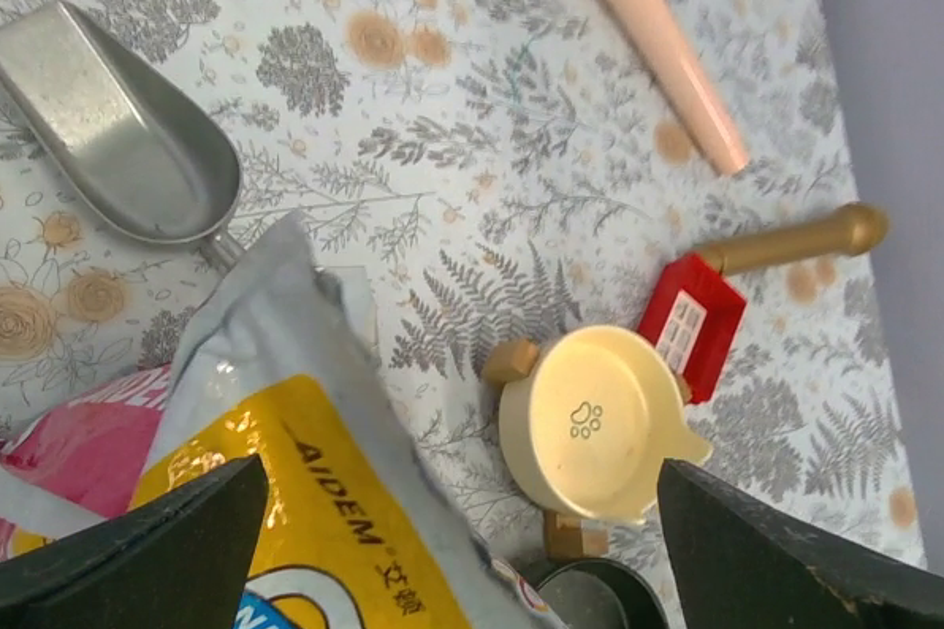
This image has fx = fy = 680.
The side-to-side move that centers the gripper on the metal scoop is 183 mm to the left.
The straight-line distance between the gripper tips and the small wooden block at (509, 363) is 281 mm.
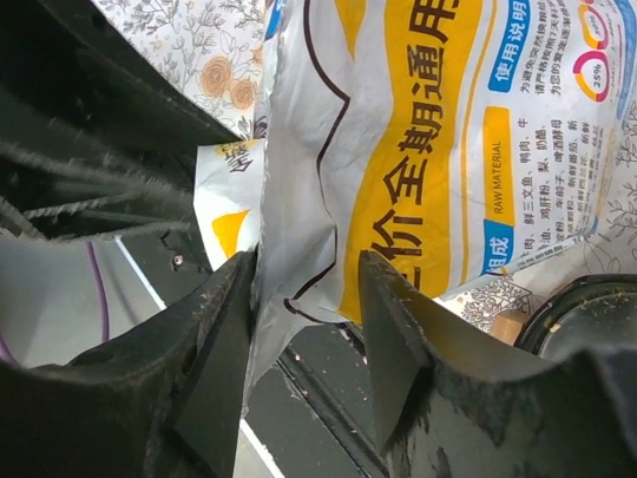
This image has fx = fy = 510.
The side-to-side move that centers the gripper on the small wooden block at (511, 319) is 114 mm to the right.
